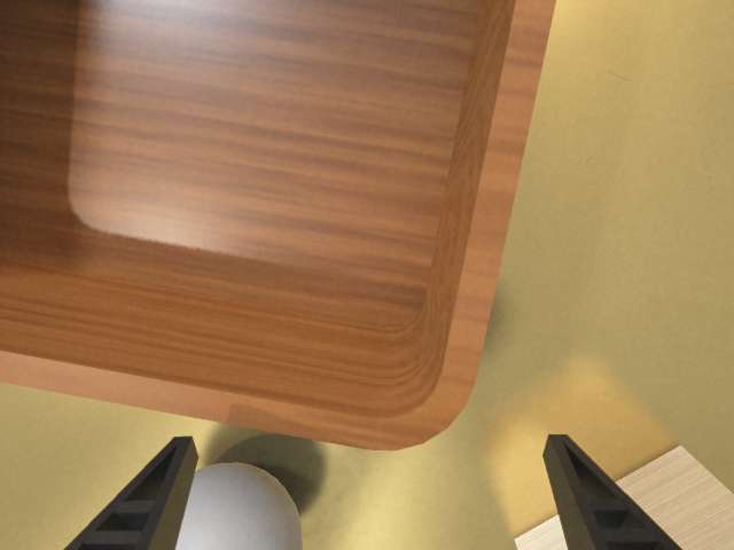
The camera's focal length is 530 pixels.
What distance is there between point x=700, y=181 and the bin at x=262, y=204? around 158 mm
How far apart, point to point, are the ball at x=239, y=511 and point x=72, y=536? around 106 mm
Say which is more distant from the camera: point x=72, y=536 or the ball at x=239, y=511. point x=72, y=536
Could you estimate how far point x=564, y=292 is from the camera? around 200 mm
Now determine: the bin at x=262, y=204 or point x=383, y=440, which is farther from the camera? the bin at x=262, y=204
What's the range from the camera to point x=700, y=181? around 190 mm
